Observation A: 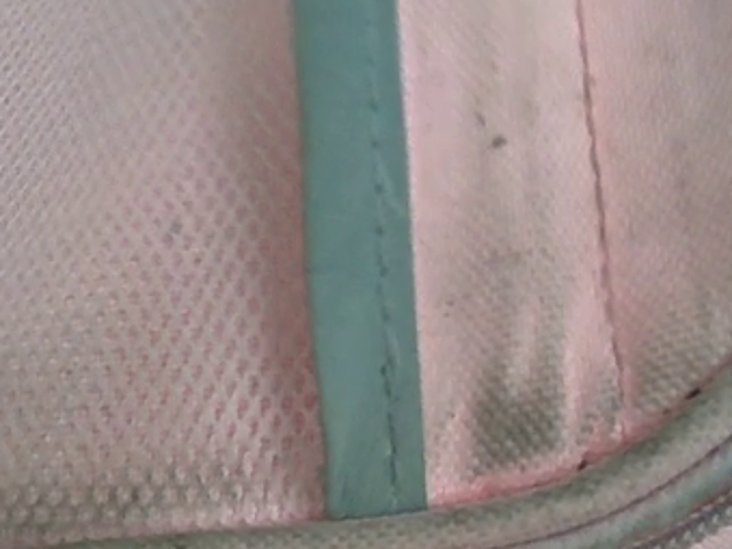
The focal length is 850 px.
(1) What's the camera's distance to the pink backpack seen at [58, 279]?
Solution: 0.087 meters
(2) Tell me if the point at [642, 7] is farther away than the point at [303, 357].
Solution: yes
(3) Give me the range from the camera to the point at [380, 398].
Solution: 0.078 meters
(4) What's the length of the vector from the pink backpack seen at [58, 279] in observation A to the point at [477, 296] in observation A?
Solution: 0.043 meters
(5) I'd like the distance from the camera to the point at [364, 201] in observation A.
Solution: 0.081 meters
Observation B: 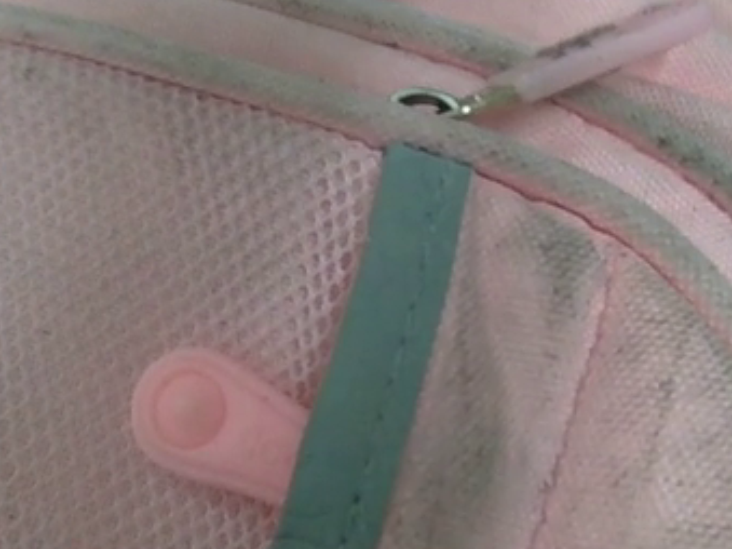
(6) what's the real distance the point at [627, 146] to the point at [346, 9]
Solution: 0.038 meters
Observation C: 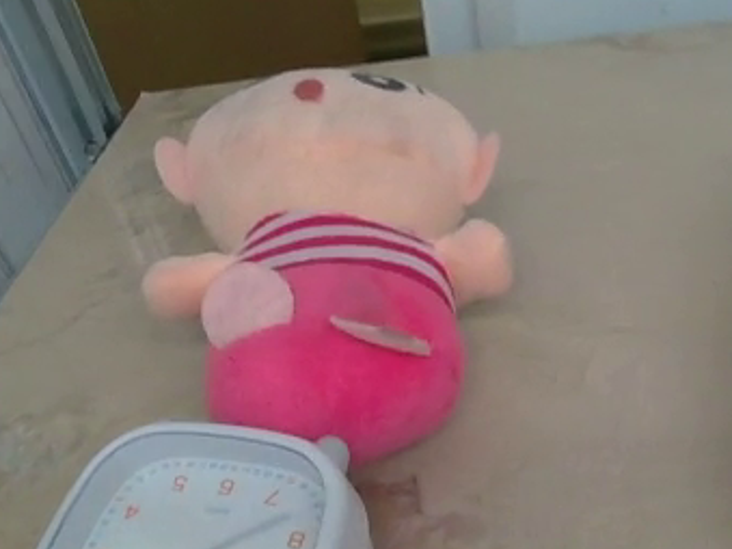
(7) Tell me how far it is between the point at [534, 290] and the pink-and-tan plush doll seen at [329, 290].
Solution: 0.118 meters
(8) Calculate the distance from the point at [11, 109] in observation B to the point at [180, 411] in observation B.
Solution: 0.041 meters
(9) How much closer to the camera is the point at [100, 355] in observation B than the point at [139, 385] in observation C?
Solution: 0.263 meters
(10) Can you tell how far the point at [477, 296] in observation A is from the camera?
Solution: 0.086 meters
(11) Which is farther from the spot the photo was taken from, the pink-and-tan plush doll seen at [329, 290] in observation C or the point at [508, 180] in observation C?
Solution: the point at [508, 180] in observation C
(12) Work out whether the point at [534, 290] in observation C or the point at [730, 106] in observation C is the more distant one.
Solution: the point at [730, 106] in observation C
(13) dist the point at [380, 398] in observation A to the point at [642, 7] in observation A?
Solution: 0.058 meters
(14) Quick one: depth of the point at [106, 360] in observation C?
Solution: 0.374 meters
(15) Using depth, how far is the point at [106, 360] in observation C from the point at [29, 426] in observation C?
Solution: 0.044 meters
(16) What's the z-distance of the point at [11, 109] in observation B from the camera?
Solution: 0.099 meters
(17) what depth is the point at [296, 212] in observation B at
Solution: 0.094 meters
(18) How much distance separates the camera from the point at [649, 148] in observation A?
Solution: 0.097 meters
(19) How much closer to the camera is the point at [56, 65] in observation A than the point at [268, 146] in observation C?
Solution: 0.226 meters
